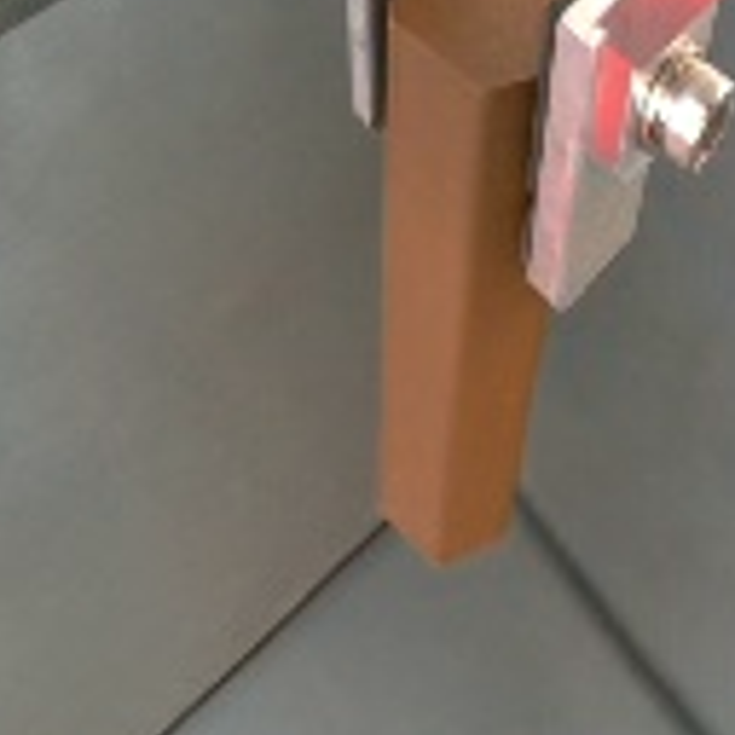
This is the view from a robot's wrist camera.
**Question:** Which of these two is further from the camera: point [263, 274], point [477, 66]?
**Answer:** Between point [477, 66] and point [263, 274], the one that lies farther from the camera is point [263, 274].

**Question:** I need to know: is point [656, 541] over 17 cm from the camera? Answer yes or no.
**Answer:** yes

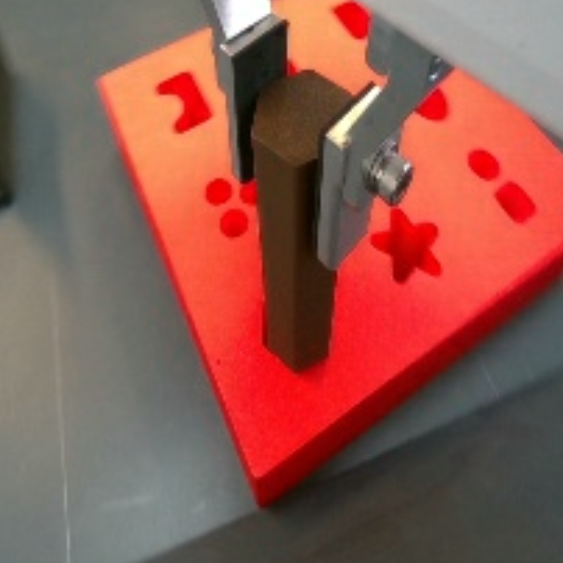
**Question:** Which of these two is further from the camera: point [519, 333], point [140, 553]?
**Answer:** Between point [140, 553] and point [519, 333], the one that lies farther from the camera is point [519, 333].

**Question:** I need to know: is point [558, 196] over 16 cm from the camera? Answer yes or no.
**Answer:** yes

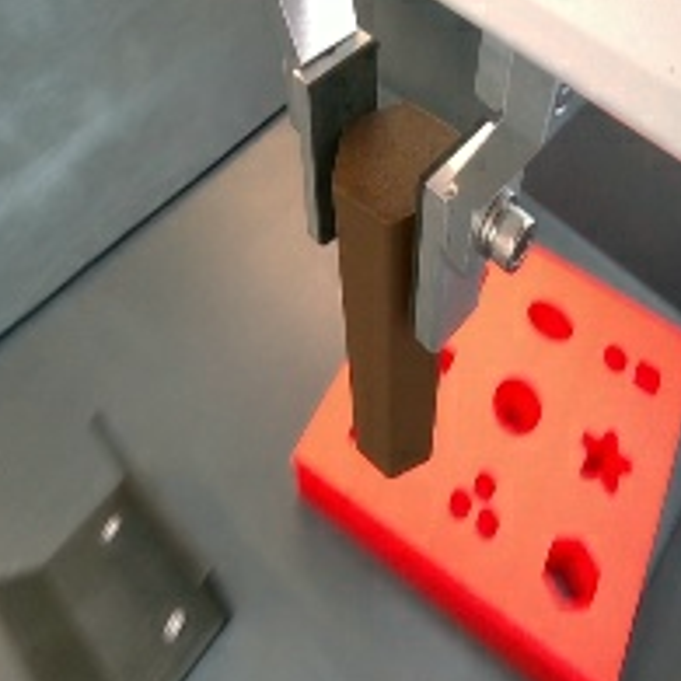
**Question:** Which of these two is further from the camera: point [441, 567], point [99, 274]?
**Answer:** Between point [99, 274] and point [441, 567], the one that lies farther from the camera is point [99, 274].

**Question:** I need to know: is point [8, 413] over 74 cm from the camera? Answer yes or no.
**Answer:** no

